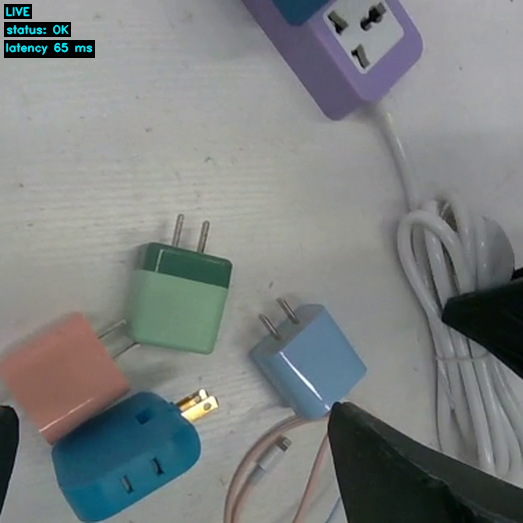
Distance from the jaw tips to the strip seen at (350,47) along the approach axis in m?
0.183 meters
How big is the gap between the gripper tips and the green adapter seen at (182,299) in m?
0.096 meters
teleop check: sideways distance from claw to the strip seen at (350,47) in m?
right: 0.078 meters
